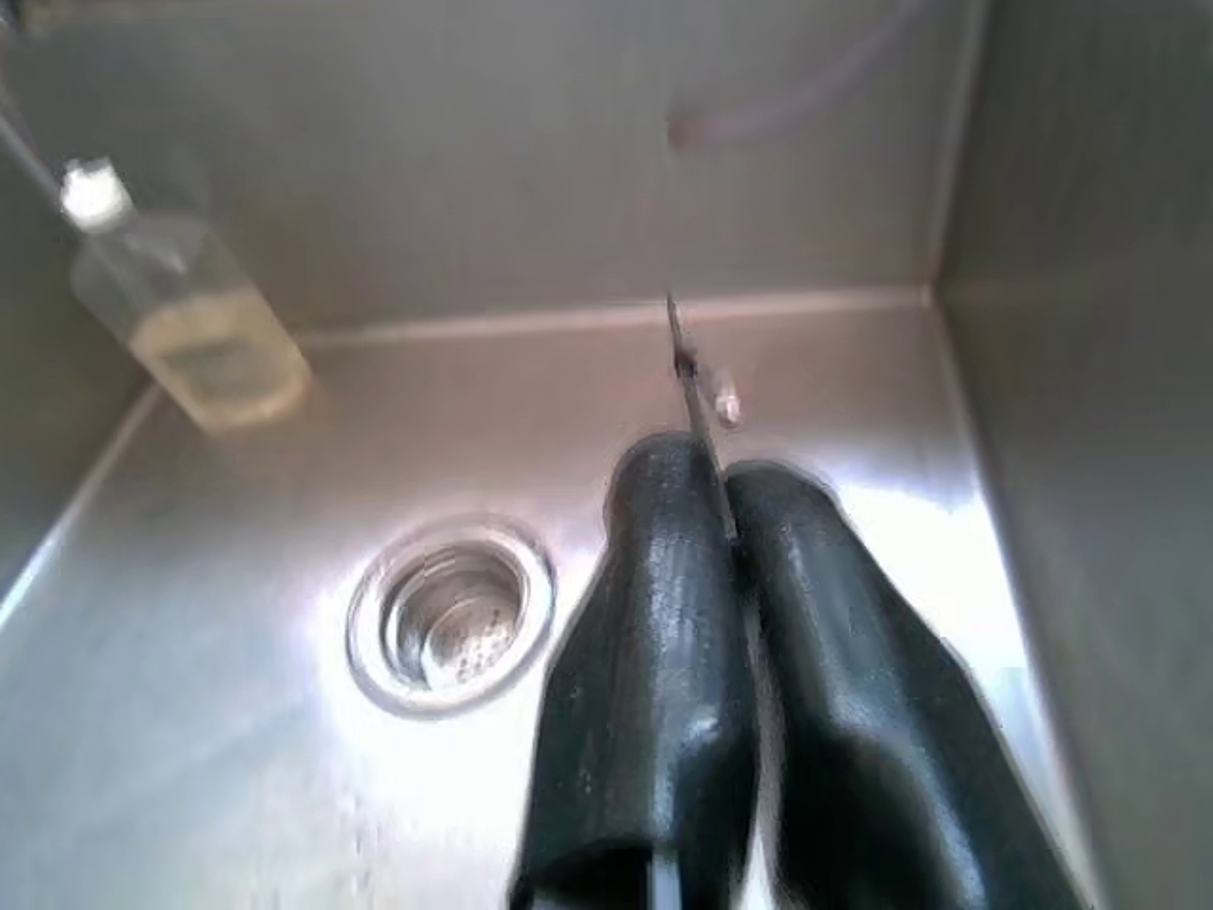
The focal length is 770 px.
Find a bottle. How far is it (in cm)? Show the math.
Position in the image: (186, 313)
Opposite edges: (65, 178), (284, 412)
Size in the image = √((284 − 65)² + (412 − 178)²) = 320 px
Real size ≈ 16.6 cm
Distance from the camera = focal length × real size / size in the image = 770 × 16.6 / 320 = 39.9 cm
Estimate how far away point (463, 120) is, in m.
0.384
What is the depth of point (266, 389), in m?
0.470
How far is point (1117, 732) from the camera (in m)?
0.242
